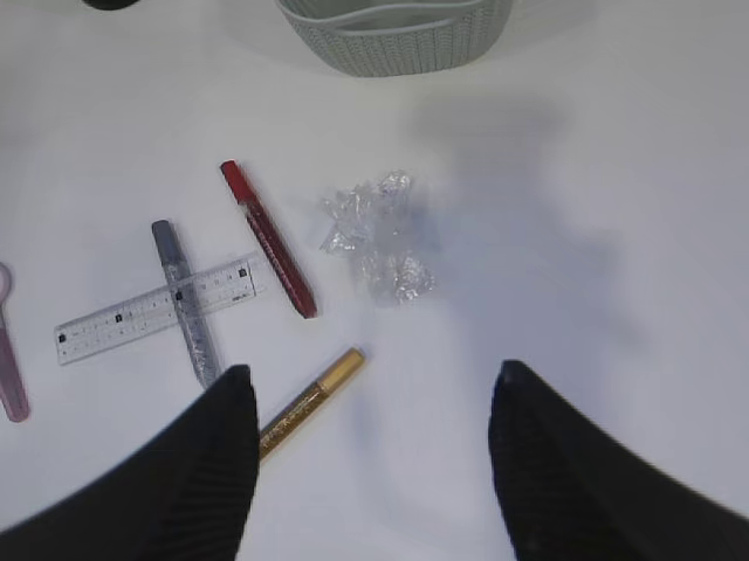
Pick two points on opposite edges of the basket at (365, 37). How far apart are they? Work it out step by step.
Physical span ≈ 13.0 cm
Edge pixels: (301, 38), (496, 38)
Apparent span = 496 − 301 = 195 px
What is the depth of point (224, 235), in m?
0.412
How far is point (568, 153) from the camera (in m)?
0.385
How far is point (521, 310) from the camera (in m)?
0.370
